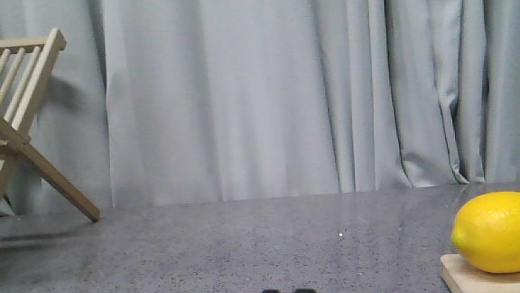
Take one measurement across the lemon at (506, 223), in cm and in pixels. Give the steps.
Actual span ≈ 6.5 cm
Endpoints: (506, 191), (506, 273)
Span in the image = 273 - 191 = 82 px
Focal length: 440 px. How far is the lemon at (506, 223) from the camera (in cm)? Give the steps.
Depth = focal length · actual span / span in the image = 440 · 6.5 / 82 = 34.9 cm
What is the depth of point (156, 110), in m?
0.699
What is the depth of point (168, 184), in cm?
73.6
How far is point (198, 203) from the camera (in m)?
0.736
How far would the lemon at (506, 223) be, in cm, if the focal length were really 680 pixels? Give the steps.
Depth = focal length · actual span / span in the image = 680 · 6.5 / 82 = 53.9 cm
